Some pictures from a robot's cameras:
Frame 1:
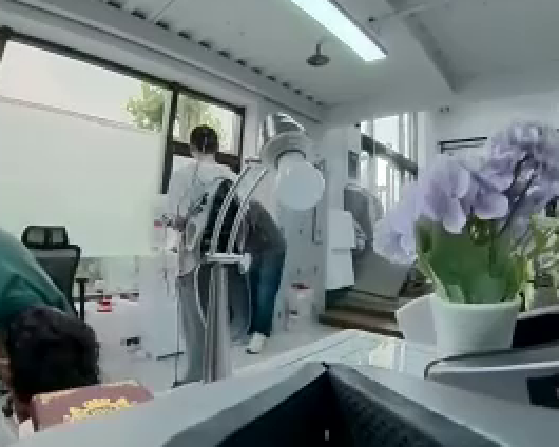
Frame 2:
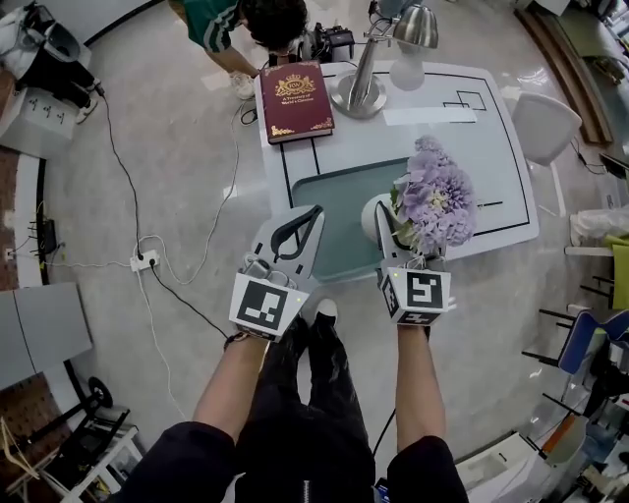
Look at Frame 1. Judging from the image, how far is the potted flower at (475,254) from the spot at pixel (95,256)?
The actual distance between the potted flower at (475,254) and the spot at pixel (95,256) is close to 3.10 m.
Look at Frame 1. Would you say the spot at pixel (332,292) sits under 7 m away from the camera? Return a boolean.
true
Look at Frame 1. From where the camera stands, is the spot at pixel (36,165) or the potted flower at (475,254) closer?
Checking the spot at pixel (36,165) against the potted flower at (475,254), the one with less depth is the potted flower at (475,254).
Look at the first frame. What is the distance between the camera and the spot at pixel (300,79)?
The photo places the spot at pixel (300,79) at a depth of 3.53 m.
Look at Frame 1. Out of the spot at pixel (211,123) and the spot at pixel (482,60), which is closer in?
The spot at pixel (211,123) and the spot at pixel (482,60) differ in depth, and the closer of them is the spot at pixel (482,60).
